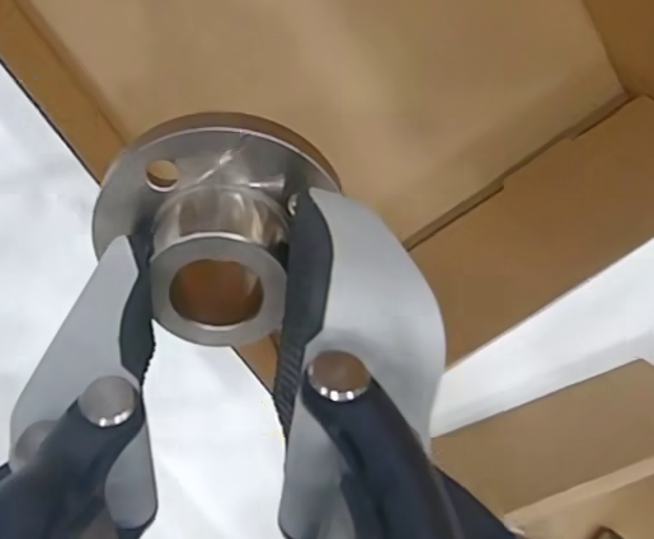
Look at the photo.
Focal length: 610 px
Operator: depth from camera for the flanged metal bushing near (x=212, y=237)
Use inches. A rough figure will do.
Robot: 5 inches
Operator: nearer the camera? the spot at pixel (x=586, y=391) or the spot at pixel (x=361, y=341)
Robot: the spot at pixel (x=361, y=341)
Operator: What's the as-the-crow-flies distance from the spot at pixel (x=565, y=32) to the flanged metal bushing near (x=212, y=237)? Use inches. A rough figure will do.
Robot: 10 inches
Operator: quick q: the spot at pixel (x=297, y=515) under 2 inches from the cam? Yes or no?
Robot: no
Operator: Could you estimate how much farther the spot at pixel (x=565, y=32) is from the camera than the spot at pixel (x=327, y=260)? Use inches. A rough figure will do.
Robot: 8 inches
